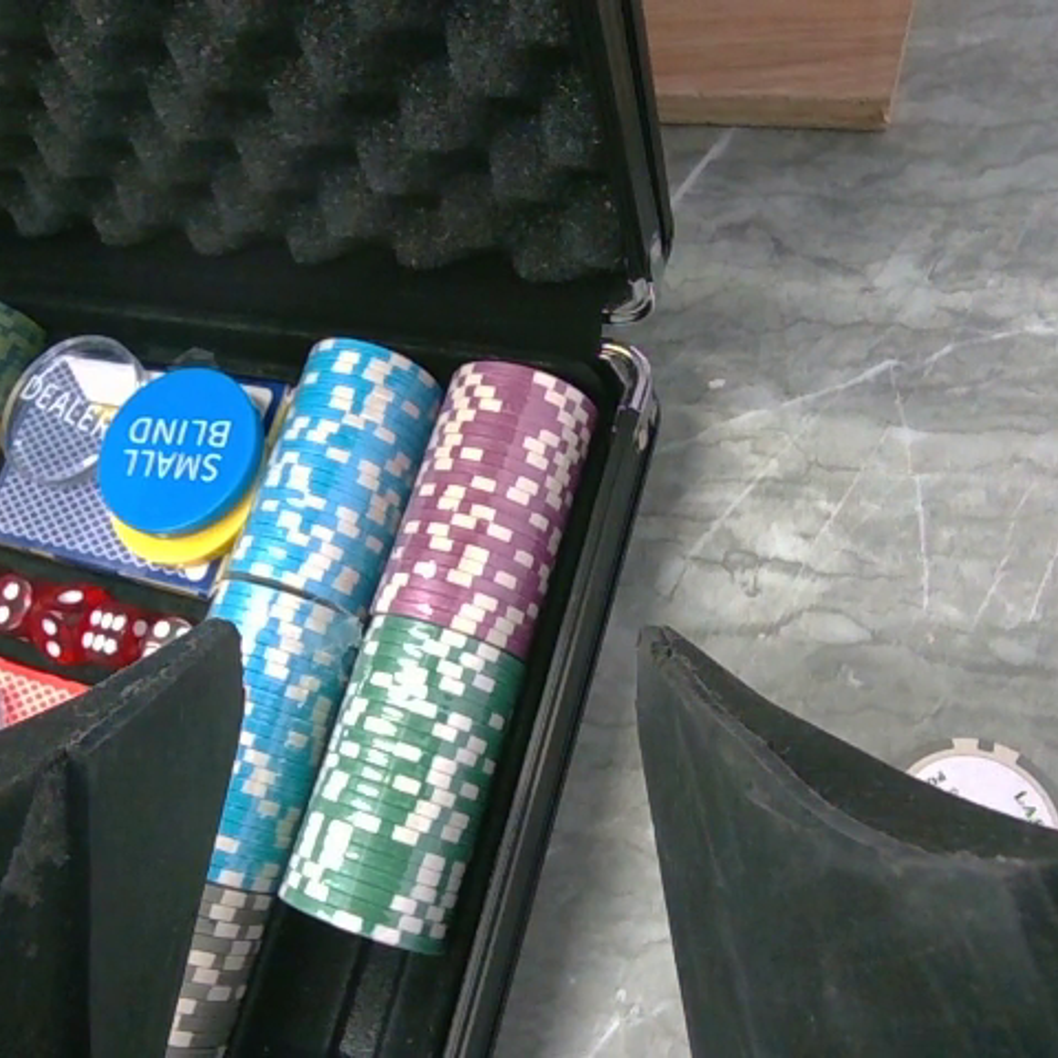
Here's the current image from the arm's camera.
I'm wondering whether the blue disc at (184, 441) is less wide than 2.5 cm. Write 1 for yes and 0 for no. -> 0
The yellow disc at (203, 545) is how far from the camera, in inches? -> ~10 in.
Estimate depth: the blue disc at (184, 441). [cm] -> ~27 cm.
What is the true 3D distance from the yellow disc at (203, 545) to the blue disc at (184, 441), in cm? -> ~3 cm.
